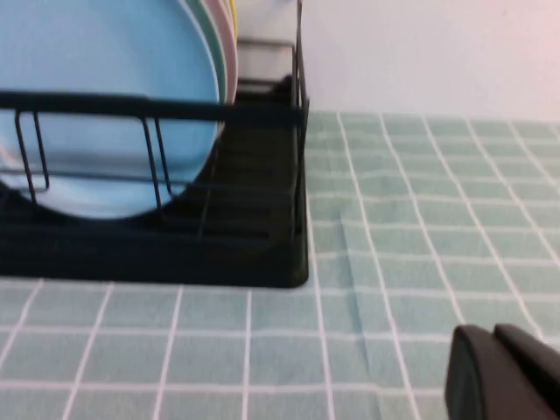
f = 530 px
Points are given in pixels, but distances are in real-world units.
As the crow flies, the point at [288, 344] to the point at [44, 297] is 16.5 cm.
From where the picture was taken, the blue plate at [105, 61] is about 37.6 cm away.
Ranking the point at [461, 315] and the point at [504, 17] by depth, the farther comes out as the point at [504, 17].
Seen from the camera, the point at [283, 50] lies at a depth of 54.7 cm.
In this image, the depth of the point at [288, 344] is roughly 33.1 cm.
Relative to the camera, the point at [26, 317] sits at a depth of 33.9 cm.
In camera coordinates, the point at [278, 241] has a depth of 35.5 cm.
